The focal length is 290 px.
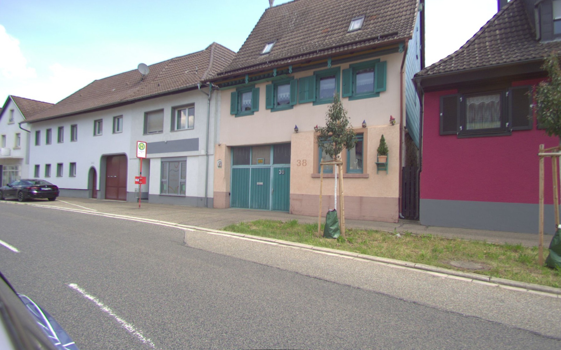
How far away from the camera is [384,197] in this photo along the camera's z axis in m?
9.83

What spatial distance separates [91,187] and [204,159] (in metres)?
11.5

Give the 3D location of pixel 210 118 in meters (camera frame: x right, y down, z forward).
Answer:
(-3.26, -2.67, 14.39)

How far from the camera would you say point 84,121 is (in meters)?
21.1

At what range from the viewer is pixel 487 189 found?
829cm

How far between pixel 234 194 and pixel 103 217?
17.8ft

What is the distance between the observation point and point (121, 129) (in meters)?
19.2

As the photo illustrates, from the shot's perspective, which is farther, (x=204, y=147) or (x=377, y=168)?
(x=204, y=147)

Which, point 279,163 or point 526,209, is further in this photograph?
point 279,163

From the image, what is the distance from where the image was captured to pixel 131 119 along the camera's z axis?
18.0 m

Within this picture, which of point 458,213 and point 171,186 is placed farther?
point 171,186

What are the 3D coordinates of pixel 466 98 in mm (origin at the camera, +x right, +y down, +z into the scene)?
(5682, -2203, 8703)

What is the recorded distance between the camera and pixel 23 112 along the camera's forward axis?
85.5 feet

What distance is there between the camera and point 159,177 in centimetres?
1646

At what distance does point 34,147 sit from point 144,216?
69.5 feet

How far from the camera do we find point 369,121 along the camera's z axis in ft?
34.2

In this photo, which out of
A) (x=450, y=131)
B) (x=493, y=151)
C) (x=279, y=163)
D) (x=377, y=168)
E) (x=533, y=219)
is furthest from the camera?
(x=279, y=163)

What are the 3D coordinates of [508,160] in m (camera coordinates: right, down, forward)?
(6.42, -0.36, 8.07)

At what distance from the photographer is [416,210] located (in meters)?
9.50

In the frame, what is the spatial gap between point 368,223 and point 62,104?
27149 millimetres

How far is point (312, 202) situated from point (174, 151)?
8506mm

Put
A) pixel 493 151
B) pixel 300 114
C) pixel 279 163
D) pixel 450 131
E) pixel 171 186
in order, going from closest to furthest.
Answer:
1. pixel 493 151
2. pixel 450 131
3. pixel 300 114
4. pixel 279 163
5. pixel 171 186

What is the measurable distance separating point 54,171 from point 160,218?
1867 centimetres
